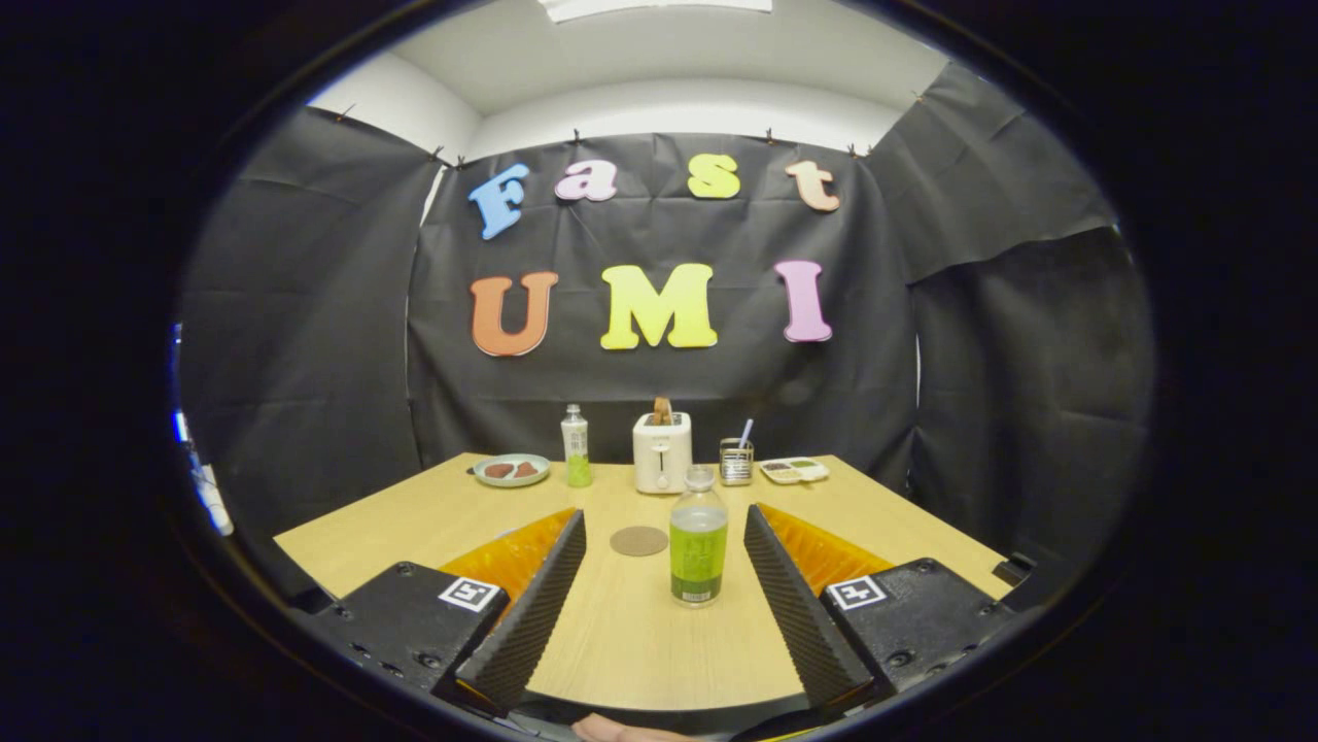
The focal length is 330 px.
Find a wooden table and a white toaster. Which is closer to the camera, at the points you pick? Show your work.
Wooden table: pixel (412, 526), depth ≈ 38.9 cm
White toaster: pixel (662, 451), depth ≈ 66.8 cm
Comparison: 38.9 < 66.8
Closer to the camera: wooden table
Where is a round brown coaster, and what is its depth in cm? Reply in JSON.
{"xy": [638, 540], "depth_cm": 46.5}
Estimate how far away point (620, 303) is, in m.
0.980
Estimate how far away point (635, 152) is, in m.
0.994
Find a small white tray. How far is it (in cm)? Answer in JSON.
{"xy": [793, 470], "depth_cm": 71.2}
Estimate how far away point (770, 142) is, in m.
1.011
